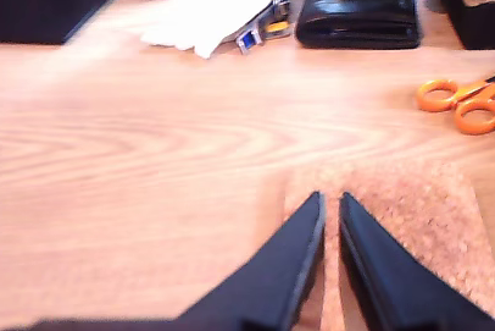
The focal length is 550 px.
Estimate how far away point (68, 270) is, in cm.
26.7
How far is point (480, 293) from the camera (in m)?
0.24
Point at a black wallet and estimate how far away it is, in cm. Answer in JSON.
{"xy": [359, 4], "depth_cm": 43.0}
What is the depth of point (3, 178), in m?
0.32
